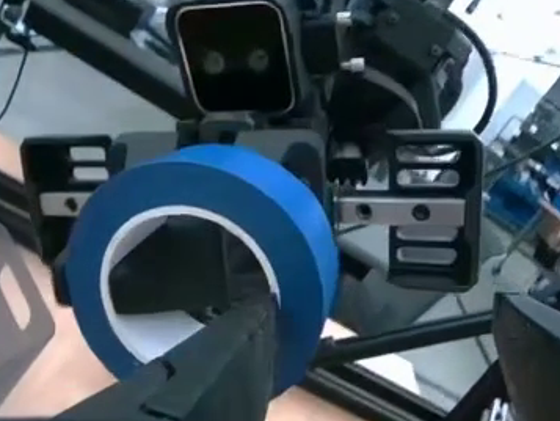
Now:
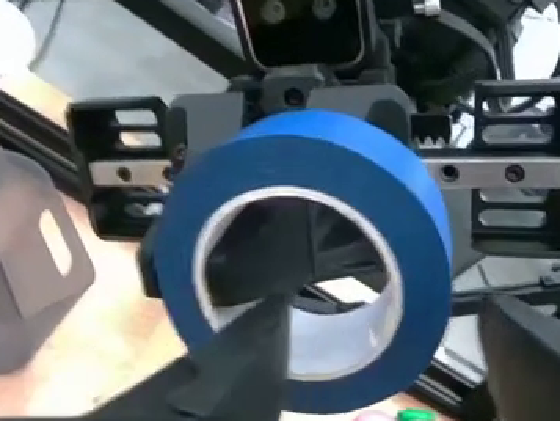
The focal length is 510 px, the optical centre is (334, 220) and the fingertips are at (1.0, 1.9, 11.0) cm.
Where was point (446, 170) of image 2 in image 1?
[362, 208]
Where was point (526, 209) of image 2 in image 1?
[437, 246]
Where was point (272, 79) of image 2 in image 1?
[208, 122]
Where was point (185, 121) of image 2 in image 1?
[125, 155]
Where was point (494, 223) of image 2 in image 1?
[410, 260]
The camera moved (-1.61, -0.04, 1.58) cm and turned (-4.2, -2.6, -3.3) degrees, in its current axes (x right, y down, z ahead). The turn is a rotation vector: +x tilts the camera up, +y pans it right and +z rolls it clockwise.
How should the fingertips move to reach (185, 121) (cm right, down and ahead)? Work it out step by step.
In image 1: (125, 155)
Lens distortion: small
Corrected for the turn = (125, 155) rotated by (4.2, 2.6, 3.3) degrees = (154, 107)
Parallax in x = 154 - 185 = -31 px
Pixels from centre = 154 - 334 = -180 px
Depth = (focal length × move right - pixels from centre × move ahead) / parallax = (510 × (-1.61) - (-180) × 1.58) / (-31) = (-821.1 - (-284.4)) / (-31) = -536.7 / (-31) = 17.3 cm
Right of the camera = (x - centre x) × depth / focal length = (185 - 334) × 17.3 / 510 = -5.1 cm
Down from the camera = (y - centre y) × depth / focal length = (121 - 220) × 17.3 / 510 = -3.4 cm
From the fingertips = (right, down, depth) - fingertips = (-5.1, -3.4, 17.3) - (1.0, 1.9, 11.0) = (-6.1, -5.3, 6.3) cm
Between the fingers? no
